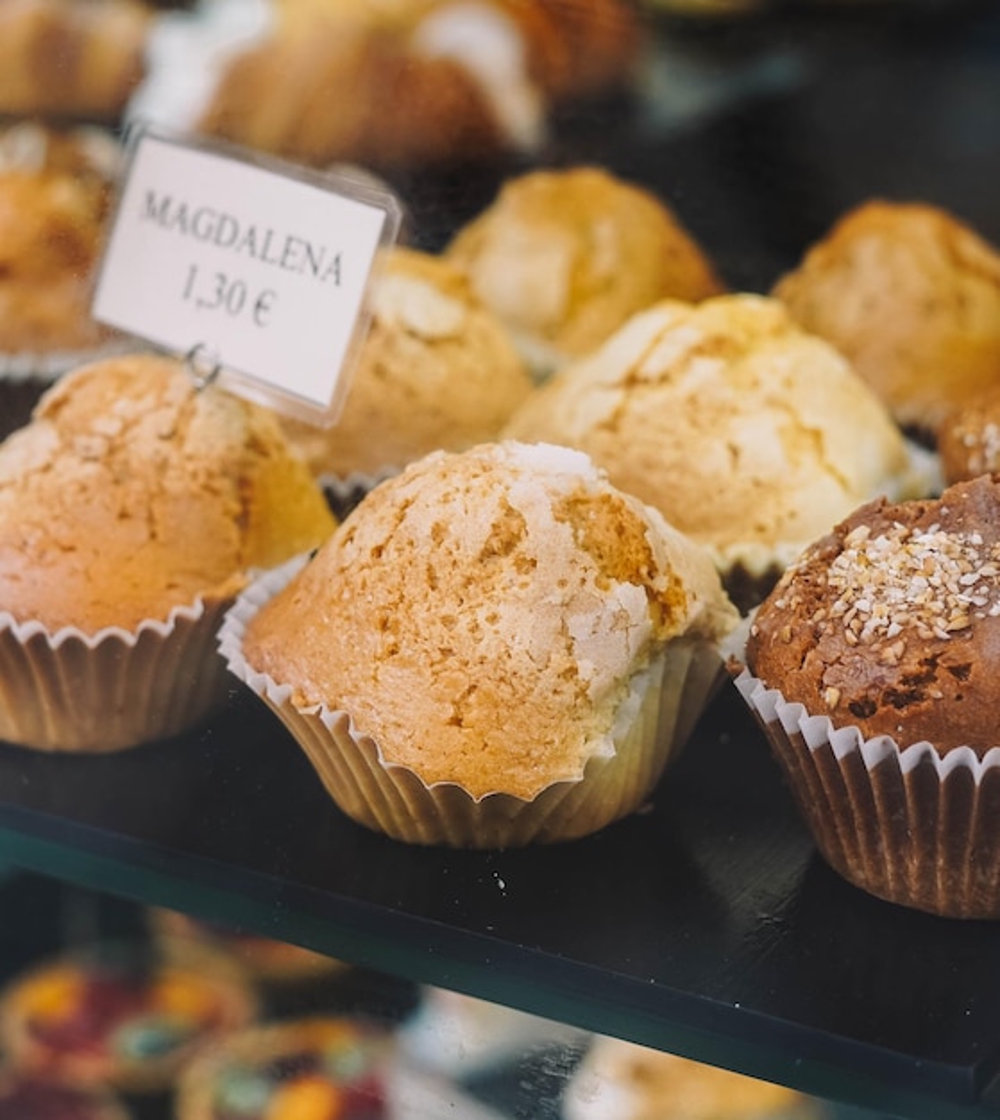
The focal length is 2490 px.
- how wide would u say the magdalena muffin at (489, 650) is
Round it.
- Roughly 8 cm.
- For a two-finger grasp, how wide is the fluted paper liner at (500, 809)? Round it.
- Roughly 7 cm.
- Measure the magdalena muffin at (489, 650) to the fluted paper liner at (500, 809), straight line. Round it.
- Roughly 3 cm.
- Do you know how wide the white price card is? Round it.
- Roughly 5 cm.
- Please report the distance between the lens and the magdalena muffin at (489, 650). Round it.
- Roughly 40 cm.
- Find the depth of the white price card. Round it.
- Roughly 45 cm.
